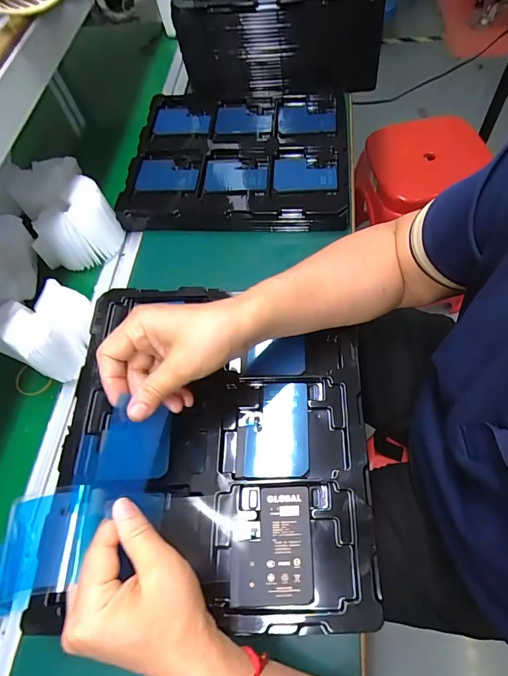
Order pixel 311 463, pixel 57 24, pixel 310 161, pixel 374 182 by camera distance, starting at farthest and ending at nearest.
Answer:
pixel 374 182, pixel 310 161, pixel 57 24, pixel 311 463

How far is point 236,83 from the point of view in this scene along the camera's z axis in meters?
0.68

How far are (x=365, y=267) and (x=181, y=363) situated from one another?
7.76 inches

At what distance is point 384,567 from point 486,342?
0.33 meters

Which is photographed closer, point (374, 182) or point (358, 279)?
point (358, 279)

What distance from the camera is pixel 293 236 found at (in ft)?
1.77

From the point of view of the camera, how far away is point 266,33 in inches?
24.24

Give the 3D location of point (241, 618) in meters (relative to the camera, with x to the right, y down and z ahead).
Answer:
(-0.008, 0.216, 0.283)

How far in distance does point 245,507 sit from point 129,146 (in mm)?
1081

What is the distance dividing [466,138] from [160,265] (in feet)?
3.29

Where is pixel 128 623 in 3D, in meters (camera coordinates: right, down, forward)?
(-0.071, 0.169, 0.225)

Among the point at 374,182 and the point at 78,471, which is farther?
the point at 374,182

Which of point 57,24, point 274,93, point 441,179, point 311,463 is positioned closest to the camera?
point 311,463

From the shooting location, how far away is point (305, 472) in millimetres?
339

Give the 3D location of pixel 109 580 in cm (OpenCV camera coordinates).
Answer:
(-8.7, 15.1, 23.9)

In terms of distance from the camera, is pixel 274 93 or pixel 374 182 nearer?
pixel 274 93

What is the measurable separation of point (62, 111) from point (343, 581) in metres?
1.13

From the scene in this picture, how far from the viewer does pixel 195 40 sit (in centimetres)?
63.7

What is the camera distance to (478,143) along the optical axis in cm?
109.2

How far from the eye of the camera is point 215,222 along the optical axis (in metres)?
0.54

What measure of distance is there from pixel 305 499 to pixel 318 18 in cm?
65.1

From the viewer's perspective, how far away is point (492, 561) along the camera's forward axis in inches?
9.54

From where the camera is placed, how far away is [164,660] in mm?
226
